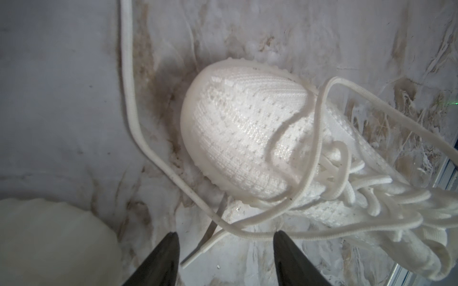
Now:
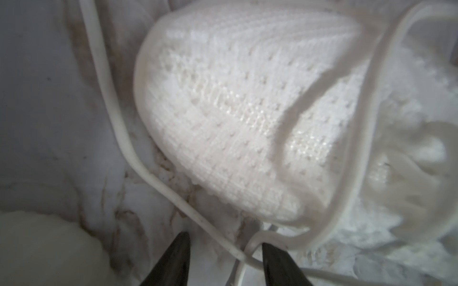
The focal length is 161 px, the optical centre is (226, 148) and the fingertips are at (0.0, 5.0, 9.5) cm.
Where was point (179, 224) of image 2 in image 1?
[181, 214]
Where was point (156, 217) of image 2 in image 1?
[163, 207]
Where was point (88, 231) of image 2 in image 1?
[101, 220]
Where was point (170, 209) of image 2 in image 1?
[176, 200]
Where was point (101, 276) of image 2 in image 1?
[110, 261]
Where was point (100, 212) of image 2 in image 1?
[113, 203]
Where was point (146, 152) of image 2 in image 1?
[163, 152]
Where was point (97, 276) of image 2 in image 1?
[107, 261]
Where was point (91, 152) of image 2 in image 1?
[116, 149]
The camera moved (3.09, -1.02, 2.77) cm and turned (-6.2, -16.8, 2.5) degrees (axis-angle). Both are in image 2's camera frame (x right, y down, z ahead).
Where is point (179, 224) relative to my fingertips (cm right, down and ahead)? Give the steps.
In image 1: (181, 214)
Lens distortion: small
Without the rotation = (181, 214) rotated by (6.2, 16.8, -2.5) degrees = (232, 193)
Parallax in x = 232 - 179 = 53 px
Pixels from centre = 232 - 226 = 6 px
Depth = (focal length * move right - pixels from centre * move ahead) / parallax = (161 * 3.09 - 6 * 2.77) / 53 = (497.49 - 16.62) / 53 = 480.87 / 53 = 9.1 cm
Right of the camera: about -2.6 cm
Down from the camera: about 4.0 cm
Offset = (right, down, depth) - fingertips = (-2.6, 4.0, 9.1) - (0.0, 5.0, 9.5) = (-2.6, -1.0, -0.4) cm
Would closing now pinch that exact spot? maybe
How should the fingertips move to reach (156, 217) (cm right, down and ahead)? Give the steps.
In image 1: (163, 207)
Lens distortion: small
Without the rotation = (163, 207) rotated by (6.2, 16.8, -2.5) degrees = (216, 186)
Parallax in x = 216 - 156 = 60 px
Pixels from centre = 216 - 226 = -10 px
Depth = (focal length * move right - pixels from centre * move ahead) / parallax = (161 * 3.09 - (-10) * 2.77) / 60 = (497.49 - (-27.7)) / 60 = 525.19 / 60 = 8.8 cm
Right of the camera: about -3.8 cm
Down from the camera: about 3.5 cm
Offset = (right, down, depth) - fingertips = (-3.8, 3.5, 8.8) - (0.0, 5.0, 9.5) = (-3.8, -1.5, -0.7) cm
Would closing now pinch that exact spot? maybe
